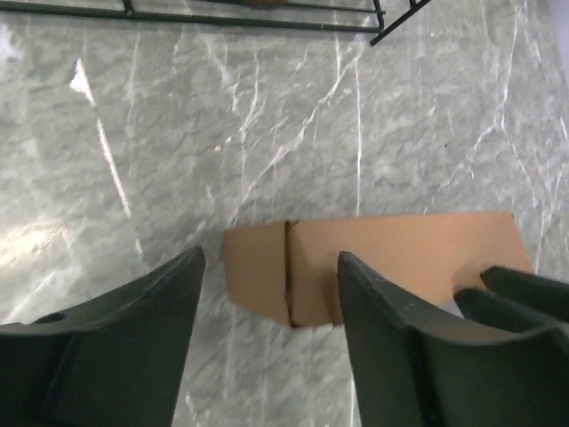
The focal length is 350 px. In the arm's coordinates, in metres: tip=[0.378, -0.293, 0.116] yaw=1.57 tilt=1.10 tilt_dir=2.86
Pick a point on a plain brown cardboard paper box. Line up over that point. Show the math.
Plain brown cardboard paper box: at (281, 264)
Where the gripper would land: (206, 260)
Offset right in the image ≈ 0.011 m
Offset up in the image ≈ -0.003 m
Image right, in the arm's axes = (cos(yaw), sin(yaw)) = (cos(1.57), sin(1.57)) = (0.001, 1.000)
Image up, in the arm's axes = (-sin(yaw), cos(yaw)) = (-1.000, 0.001)
Move = offset right × image right + offset up × image up = 0.011 × (0.001, 1.000) + (-0.003) × (-1.000, 0.001) = (0.003, 0.011) m
Target = tip + move = (0.378, -0.293) + (0.003, 0.011) = (0.381, -0.282) m
Distance to move = √(0.003² + 0.011²) = 0.011 m
Lined up already (within 0.02 m)? 0.011 < 0.02, so yes
